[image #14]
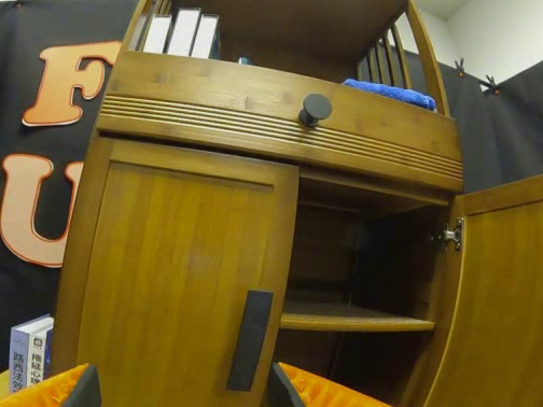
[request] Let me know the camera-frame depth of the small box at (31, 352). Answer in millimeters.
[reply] ~417 millimeters.
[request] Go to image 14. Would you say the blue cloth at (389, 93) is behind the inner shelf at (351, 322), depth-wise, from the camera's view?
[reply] Yep.
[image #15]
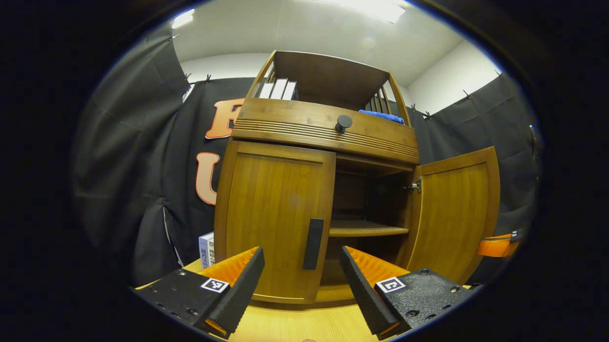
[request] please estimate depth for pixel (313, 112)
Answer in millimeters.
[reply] ~407 millimeters.
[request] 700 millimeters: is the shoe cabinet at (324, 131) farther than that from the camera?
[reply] Nope.
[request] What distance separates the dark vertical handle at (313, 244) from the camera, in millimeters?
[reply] ~308 millimeters.
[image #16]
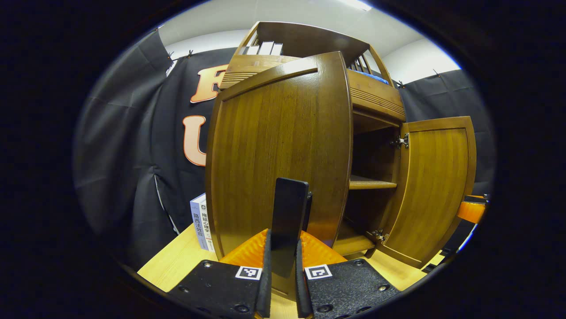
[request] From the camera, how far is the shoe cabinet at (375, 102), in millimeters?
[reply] ~302 millimeters.
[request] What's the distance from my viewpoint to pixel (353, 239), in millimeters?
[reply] ~428 millimeters.
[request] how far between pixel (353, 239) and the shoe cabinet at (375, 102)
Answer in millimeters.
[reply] ~555 millimeters.
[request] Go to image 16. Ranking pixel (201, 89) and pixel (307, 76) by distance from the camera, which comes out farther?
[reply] Pixel (201, 89).
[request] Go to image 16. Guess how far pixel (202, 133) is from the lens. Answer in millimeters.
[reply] ~682 millimeters.
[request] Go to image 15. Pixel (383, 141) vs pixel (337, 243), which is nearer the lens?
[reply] Pixel (383, 141).
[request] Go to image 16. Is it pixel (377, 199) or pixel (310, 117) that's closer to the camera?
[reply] Pixel (310, 117).
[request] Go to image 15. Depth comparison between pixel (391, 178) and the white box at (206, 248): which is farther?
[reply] Pixel (391, 178).
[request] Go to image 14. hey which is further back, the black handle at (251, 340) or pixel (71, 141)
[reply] Pixel (71, 141).
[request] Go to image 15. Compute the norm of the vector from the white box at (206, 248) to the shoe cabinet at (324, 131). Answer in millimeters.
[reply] ~575 millimeters.
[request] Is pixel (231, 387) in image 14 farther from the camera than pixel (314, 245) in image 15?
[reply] Yep.
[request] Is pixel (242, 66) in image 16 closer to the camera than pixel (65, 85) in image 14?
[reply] Yep.
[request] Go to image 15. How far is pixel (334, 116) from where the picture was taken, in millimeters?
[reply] ~409 millimeters.
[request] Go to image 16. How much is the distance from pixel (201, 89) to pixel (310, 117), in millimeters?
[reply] ~838 millimeters.
